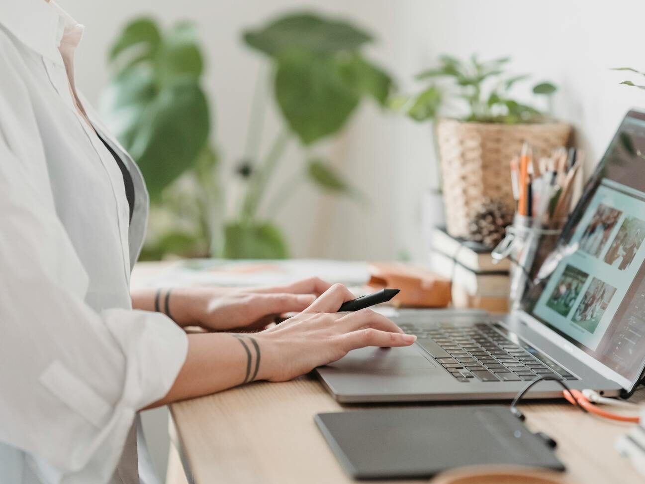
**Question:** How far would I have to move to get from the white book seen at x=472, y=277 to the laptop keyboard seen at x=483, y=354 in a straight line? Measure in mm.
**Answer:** 202 mm

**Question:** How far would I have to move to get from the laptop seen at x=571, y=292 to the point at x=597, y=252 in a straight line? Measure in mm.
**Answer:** 45 mm

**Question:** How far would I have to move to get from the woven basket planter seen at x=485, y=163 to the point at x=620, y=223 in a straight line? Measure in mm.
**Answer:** 225 mm

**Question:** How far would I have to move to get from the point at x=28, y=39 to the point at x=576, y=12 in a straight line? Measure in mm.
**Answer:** 584 mm

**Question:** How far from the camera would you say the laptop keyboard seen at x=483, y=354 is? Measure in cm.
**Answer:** 109.5 cm

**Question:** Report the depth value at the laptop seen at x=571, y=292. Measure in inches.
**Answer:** 45.7 in

